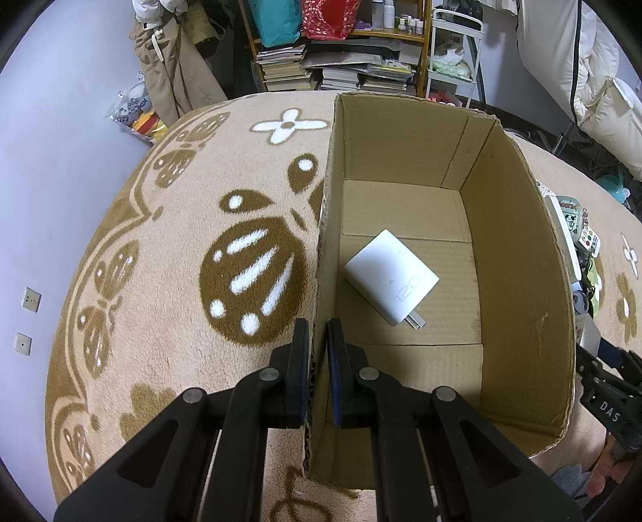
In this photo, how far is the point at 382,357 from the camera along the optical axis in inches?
7.10

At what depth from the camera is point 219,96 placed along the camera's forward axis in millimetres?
815

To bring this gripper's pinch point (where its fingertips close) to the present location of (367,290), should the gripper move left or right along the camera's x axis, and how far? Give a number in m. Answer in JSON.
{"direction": "right", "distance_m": 0.037}

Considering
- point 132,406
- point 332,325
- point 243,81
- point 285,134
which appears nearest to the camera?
point 332,325

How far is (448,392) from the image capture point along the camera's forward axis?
64 millimetres

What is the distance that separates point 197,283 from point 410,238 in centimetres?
21.0

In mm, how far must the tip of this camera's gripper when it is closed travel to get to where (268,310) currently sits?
88

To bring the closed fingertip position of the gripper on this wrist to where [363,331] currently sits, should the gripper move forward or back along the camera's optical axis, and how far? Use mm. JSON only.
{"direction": "forward", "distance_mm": 60}

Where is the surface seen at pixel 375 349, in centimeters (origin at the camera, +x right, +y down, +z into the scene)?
(4.6, 6.9, 18.4)

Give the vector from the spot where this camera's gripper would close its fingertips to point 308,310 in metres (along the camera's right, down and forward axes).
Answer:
(-0.008, 0.006, 0.074)

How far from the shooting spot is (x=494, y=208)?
0.169 m

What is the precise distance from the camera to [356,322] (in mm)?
193

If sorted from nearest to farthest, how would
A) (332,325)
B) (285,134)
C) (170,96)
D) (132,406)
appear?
(332,325) < (132,406) < (285,134) < (170,96)

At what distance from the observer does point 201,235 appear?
0.248 m

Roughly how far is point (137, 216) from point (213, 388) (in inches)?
10.70

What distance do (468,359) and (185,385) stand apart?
9.95 inches

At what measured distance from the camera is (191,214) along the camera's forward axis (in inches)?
10.42

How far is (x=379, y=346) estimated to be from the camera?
18.4cm

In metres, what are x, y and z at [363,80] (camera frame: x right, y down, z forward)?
(0.192, -0.764, 0.826)

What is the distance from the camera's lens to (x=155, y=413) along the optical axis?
0.173 meters

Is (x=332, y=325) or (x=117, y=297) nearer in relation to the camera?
(x=332, y=325)

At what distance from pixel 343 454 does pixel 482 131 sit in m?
0.287

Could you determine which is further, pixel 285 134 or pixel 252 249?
pixel 285 134

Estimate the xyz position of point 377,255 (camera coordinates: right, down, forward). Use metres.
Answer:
(0.047, -0.005, 0.190)

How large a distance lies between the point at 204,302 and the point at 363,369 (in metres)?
0.183

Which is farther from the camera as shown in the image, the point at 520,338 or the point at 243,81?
the point at 243,81

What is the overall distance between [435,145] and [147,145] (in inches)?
50.06
